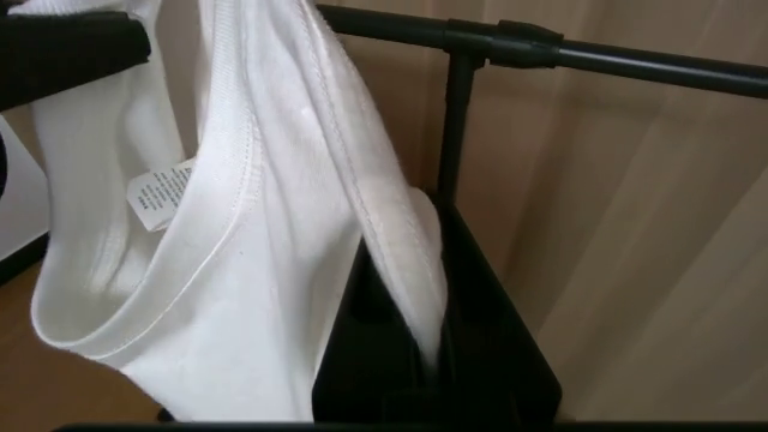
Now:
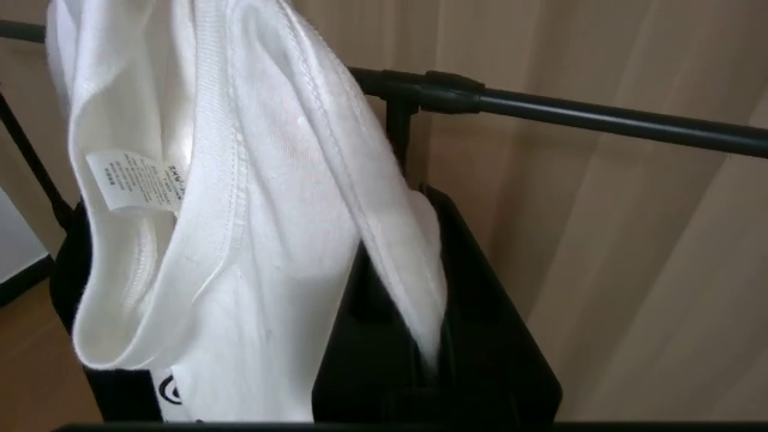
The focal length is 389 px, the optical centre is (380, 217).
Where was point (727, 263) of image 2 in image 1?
out of view
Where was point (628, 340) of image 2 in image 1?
[655, 320]
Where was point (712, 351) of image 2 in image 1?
[745, 335]
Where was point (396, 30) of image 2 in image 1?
out of view
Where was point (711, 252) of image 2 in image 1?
[757, 234]
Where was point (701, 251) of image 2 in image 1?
[747, 232]
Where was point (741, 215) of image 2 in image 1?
out of view
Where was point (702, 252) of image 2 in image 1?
[748, 234]
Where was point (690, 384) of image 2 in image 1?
[717, 367]
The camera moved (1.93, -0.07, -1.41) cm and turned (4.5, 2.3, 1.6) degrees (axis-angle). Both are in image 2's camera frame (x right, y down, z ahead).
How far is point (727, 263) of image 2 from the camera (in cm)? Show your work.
Match in image 1: out of view, so can't triangulate
Depth by eye ≈ 57.7 cm
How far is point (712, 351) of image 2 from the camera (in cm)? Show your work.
Match in image 1: (745, 335)
Lens distortion: too large to triangulate
Depth by eye ≈ 67.8 cm
